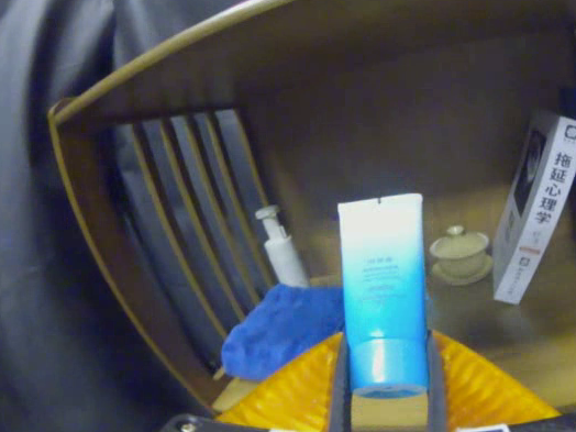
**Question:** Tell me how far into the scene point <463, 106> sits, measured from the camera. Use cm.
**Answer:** Point <463, 106> sits about 44.2 cm away.

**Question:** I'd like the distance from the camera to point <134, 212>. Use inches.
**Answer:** Somewhere near 29.2 in.

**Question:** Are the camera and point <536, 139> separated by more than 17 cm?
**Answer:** yes

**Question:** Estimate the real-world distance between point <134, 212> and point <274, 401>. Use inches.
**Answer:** I'd say 28.8 in.

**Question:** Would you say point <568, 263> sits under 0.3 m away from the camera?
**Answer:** no

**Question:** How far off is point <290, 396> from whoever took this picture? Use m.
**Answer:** It's roughly 0.098 m from the lens.

